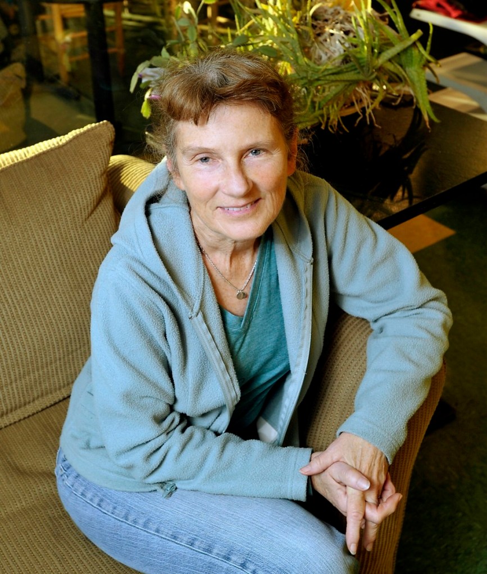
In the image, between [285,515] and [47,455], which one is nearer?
[285,515]

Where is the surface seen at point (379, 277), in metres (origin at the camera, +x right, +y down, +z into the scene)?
(0.26, -0.02, 1.30)

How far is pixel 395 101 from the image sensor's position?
2264 millimetres

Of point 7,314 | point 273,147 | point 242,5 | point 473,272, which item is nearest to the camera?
point 273,147

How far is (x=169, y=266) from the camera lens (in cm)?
113

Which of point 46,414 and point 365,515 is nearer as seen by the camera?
point 365,515

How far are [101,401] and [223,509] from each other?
0.26 metres

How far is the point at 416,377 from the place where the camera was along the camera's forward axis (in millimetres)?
1236

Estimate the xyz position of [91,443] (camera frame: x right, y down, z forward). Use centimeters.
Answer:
(-27, 28, 122)

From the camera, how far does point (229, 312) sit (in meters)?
1.21

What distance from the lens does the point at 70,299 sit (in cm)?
144

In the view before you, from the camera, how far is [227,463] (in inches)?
44.1

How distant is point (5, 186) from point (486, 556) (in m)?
1.39

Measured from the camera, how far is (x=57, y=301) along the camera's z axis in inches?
55.9

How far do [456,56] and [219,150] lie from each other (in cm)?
248

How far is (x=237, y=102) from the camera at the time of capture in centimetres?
102

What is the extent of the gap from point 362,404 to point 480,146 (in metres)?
1.12

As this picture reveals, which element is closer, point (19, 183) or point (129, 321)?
point (129, 321)

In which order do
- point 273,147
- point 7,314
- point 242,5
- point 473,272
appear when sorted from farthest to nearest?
1. point 473,272
2. point 242,5
3. point 7,314
4. point 273,147

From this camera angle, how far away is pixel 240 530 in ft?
3.51

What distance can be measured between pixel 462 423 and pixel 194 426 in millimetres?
1127

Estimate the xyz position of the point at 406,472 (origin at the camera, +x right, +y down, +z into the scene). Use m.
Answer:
(0.30, 0.34, 1.25)

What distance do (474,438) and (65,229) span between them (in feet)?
4.26
